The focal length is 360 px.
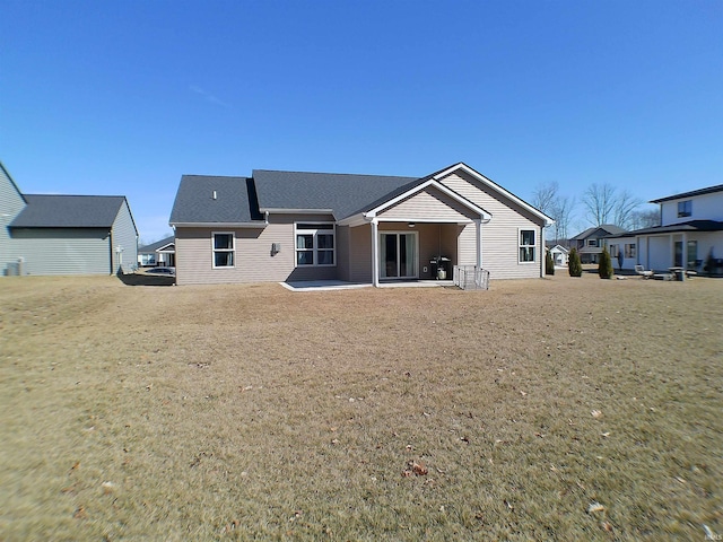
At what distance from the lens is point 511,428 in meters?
3.62

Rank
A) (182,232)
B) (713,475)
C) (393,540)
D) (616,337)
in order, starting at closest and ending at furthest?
(393,540)
(713,475)
(616,337)
(182,232)

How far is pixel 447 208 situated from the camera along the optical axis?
609 inches

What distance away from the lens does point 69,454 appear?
3201 millimetres

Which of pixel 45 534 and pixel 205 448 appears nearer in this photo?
pixel 45 534

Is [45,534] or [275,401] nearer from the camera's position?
[45,534]

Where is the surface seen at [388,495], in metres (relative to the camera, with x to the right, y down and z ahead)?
(0.20, 1.65, 2.69)

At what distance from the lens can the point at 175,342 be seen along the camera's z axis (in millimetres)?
6793

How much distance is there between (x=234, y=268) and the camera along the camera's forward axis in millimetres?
17562

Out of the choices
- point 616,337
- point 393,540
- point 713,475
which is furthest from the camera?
point 616,337

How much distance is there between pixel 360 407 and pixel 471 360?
2.29 meters

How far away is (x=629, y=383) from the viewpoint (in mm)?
4688

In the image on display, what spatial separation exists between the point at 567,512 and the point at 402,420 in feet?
5.40

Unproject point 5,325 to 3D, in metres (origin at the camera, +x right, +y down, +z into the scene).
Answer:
(-7.41, 1.14, 7.57)

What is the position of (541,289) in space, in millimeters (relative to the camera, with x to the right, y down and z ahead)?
(7021, 726, 14203)

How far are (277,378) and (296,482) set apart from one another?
89.4 inches

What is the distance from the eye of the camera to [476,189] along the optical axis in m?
18.6

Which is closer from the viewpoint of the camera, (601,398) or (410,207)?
(601,398)

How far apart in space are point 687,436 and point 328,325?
19.8ft

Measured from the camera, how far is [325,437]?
11.4 feet

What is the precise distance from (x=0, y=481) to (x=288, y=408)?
2.35m

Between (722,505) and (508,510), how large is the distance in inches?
58.3

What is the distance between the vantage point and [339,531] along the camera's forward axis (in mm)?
2334
